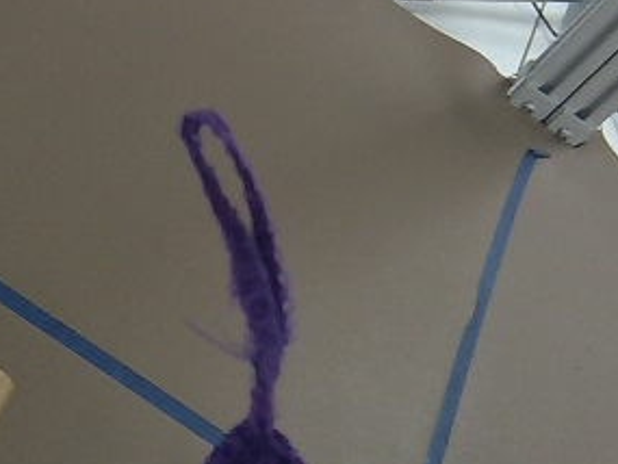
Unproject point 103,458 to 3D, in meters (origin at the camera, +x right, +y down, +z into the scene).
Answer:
(-0.094, 0.104, 0.455)

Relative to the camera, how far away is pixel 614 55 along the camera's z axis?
2.315 feet

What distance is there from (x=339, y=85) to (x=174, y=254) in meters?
0.201

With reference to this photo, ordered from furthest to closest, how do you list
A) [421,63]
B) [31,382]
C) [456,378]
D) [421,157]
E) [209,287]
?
1. [421,63]
2. [421,157]
3. [456,378]
4. [209,287]
5. [31,382]

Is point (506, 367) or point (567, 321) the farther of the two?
point (567, 321)

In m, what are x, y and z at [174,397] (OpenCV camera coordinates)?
(-0.066, 0.081, 0.489)

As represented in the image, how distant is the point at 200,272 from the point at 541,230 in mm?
261

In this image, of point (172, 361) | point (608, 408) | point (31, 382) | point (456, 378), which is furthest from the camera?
point (608, 408)

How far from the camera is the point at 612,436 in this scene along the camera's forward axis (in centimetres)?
61.1

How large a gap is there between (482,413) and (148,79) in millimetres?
275

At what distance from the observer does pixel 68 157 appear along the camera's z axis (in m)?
0.541

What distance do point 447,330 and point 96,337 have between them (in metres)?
0.216

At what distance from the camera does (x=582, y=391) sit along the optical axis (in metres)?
0.622

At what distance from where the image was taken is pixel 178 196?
1.840 feet

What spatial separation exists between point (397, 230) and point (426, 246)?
2.0cm

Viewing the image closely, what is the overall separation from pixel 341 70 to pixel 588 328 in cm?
23.3

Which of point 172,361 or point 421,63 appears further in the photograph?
point 421,63

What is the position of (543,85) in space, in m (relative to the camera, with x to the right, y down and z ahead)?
(0.168, -0.106, 0.743)

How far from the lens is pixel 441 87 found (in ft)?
2.386

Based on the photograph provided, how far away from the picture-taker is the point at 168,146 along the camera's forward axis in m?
0.578

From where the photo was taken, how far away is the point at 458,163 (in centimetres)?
68.8

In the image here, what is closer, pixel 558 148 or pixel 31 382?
pixel 31 382

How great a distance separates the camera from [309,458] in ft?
1.656
